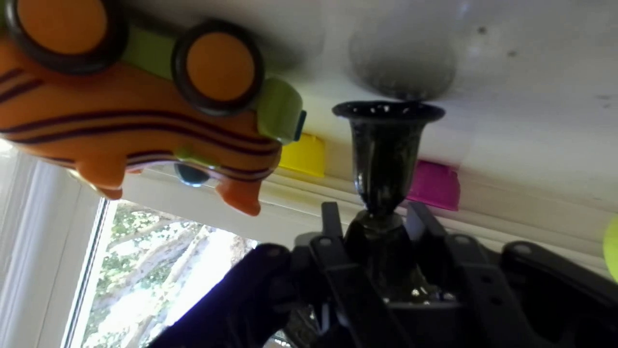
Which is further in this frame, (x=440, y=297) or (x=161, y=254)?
(x=161, y=254)

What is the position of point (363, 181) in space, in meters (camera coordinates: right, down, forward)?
(0.023, 0.002, 0.155)

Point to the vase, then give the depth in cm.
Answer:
[385,155], 14.6 cm

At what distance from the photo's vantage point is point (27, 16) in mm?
97

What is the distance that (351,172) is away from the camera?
362 mm

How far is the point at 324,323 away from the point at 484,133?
123 mm

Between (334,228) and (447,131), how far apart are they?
0.09 metres

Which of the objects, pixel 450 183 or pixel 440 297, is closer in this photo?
pixel 440 297

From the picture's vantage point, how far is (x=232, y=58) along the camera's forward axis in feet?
0.37

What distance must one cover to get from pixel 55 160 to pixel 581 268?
170mm

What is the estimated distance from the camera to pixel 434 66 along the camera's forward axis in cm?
10.6

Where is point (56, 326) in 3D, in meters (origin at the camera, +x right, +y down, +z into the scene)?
(-0.354, 0.208, 0.491)

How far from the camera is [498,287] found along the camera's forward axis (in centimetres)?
9.3

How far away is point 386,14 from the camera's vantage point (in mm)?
83

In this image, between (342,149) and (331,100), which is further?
(342,149)

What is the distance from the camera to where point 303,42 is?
0.12m

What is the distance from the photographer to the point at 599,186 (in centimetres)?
23.0

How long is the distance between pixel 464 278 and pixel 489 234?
256 millimetres
